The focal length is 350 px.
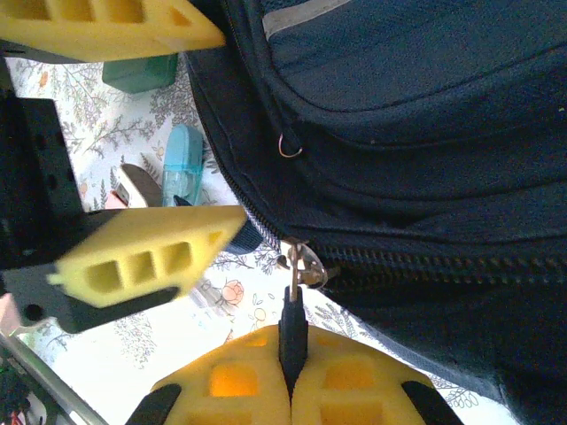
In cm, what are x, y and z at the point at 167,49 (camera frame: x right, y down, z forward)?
(-4.1, -5.7, 12.0)

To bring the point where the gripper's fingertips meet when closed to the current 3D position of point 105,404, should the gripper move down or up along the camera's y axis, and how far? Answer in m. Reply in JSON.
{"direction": "down", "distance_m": 0.135}

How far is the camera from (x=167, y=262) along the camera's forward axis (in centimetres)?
12.1

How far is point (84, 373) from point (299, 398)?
1.153 feet

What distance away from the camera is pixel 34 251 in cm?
11.8

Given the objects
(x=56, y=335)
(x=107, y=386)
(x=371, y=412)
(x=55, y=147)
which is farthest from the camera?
(x=56, y=335)

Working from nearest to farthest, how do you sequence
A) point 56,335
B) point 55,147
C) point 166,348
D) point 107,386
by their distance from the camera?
point 55,147 < point 166,348 < point 107,386 < point 56,335

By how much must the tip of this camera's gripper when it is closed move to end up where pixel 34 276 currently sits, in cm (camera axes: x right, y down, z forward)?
(-7.8, -1.6, 1.1)

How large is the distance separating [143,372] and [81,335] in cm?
10.1

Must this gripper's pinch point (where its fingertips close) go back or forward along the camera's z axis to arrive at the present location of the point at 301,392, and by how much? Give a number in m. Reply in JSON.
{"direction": "back", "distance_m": 0.032}

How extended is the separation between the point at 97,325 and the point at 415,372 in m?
0.10

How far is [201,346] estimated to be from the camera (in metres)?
0.24

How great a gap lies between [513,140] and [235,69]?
0.10 m

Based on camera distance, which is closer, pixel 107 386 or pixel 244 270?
pixel 244 270

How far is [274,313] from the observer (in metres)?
0.21

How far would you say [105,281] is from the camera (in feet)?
0.38

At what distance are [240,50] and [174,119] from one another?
0.544ft

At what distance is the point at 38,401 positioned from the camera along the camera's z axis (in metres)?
0.36

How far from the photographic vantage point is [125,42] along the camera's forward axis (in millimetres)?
109

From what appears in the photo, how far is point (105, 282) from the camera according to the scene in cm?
11.4

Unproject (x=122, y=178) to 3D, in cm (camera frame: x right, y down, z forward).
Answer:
(-12.8, -2.7, 27.0)

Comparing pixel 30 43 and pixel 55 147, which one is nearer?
pixel 30 43

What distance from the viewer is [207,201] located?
0.25 metres

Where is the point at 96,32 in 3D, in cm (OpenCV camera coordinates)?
(-5.4, -5.1, 9.7)

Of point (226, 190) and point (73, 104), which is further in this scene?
point (73, 104)

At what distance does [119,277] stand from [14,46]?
0.08 metres

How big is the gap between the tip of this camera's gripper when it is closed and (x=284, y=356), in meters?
0.02
